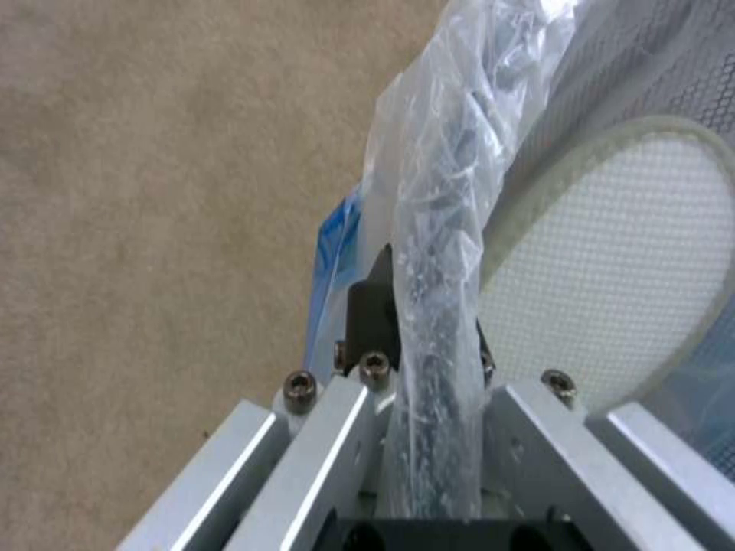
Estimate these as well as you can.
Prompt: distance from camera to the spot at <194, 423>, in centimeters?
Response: It's roughly 38.6cm from the lens.

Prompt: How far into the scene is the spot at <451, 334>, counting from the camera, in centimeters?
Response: About 9.6cm.

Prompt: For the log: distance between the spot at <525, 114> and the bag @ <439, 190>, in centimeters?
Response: I get 3.5cm.

